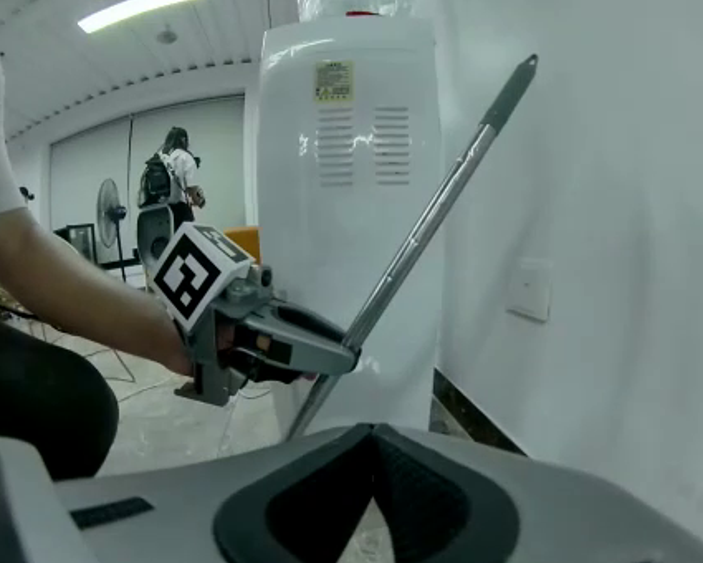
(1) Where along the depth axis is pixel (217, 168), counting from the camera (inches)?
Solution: 126.1 inches.
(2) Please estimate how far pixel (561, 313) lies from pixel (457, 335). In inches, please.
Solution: 11.6 inches.
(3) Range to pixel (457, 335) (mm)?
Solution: 568 millimetres.
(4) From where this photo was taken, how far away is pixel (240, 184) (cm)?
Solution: 326.8 centimetres.
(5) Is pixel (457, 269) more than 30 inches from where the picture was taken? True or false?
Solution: False.
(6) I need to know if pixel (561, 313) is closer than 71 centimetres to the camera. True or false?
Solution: True.
